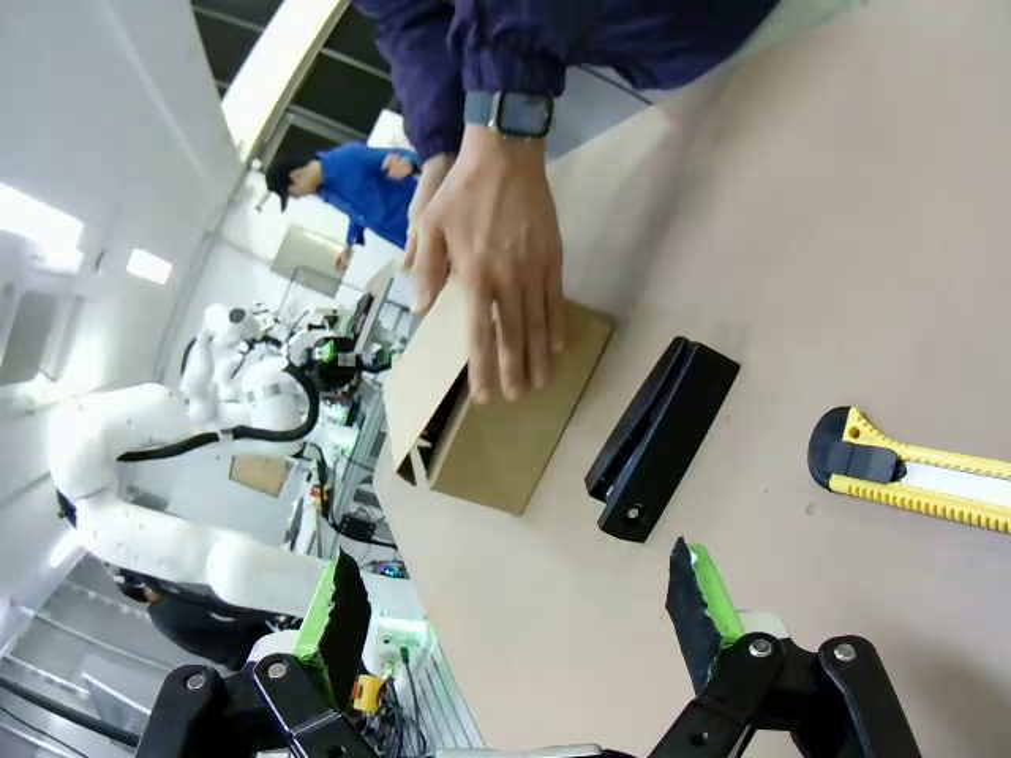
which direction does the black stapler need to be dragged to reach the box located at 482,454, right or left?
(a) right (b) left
b
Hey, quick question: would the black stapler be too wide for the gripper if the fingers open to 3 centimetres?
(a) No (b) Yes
b
